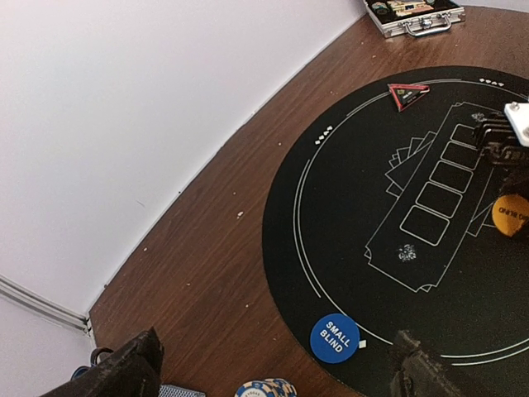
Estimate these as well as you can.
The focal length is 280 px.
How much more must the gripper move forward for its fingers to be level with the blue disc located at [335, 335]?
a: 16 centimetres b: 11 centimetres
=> b
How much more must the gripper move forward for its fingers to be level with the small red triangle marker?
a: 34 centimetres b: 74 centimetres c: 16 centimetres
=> a
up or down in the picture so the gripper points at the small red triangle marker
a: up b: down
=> a
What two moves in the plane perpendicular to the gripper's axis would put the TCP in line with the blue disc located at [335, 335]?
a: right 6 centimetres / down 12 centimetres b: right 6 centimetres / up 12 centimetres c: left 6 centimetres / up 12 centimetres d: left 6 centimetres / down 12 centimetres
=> a
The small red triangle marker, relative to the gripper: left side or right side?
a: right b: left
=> a
